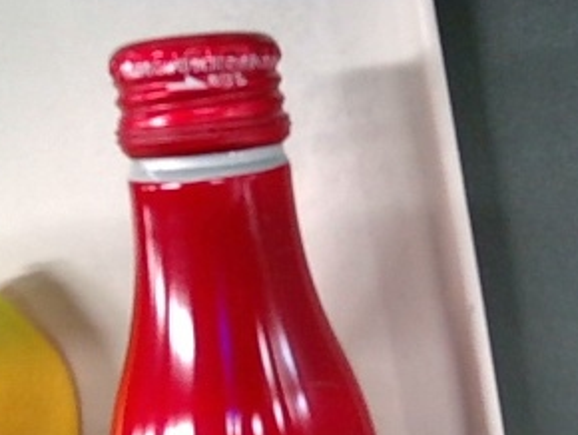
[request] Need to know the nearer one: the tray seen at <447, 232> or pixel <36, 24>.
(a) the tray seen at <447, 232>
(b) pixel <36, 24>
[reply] a
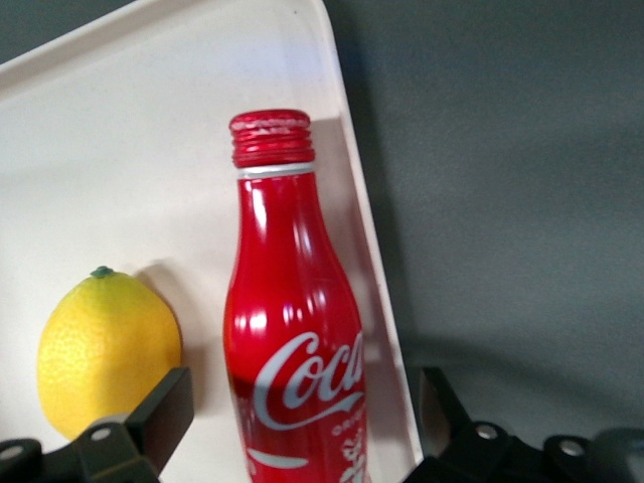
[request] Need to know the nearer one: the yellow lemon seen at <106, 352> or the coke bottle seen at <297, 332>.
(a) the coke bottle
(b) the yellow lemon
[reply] a
